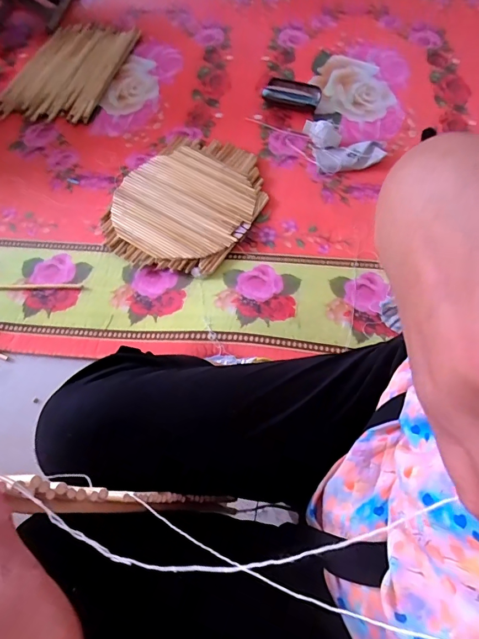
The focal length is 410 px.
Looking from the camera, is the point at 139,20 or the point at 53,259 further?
the point at 139,20

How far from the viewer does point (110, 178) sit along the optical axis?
1034 mm

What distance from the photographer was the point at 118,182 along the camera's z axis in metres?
1.020

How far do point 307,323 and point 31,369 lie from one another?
0.547 m

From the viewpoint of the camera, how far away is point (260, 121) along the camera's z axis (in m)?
1.071

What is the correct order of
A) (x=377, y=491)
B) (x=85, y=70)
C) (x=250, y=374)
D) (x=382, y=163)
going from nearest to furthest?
(x=377, y=491)
(x=250, y=374)
(x=382, y=163)
(x=85, y=70)

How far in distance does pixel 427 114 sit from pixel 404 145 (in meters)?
0.113

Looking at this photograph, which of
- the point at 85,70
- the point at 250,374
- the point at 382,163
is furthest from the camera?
the point at 85,70

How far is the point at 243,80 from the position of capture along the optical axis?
1.110 meters

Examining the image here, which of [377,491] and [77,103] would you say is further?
[77,103]

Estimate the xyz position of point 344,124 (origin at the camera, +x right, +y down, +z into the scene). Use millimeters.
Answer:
(263, -487, 1016)

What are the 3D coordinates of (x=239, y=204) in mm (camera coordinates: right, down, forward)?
(1, -261, 924)

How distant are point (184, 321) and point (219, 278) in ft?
0.434

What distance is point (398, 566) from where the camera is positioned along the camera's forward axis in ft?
0.868

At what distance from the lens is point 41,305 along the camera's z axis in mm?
860

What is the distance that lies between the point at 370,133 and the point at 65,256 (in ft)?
2.579

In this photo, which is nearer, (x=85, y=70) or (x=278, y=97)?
(x=278, y=97)

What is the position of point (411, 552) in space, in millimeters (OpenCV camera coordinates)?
(112, 151, 264)

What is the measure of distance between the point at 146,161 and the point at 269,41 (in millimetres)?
516

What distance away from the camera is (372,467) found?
1.070 feet

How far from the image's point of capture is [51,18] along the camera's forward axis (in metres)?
1.351

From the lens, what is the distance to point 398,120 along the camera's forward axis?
1.021 m

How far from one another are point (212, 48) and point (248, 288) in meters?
0.860
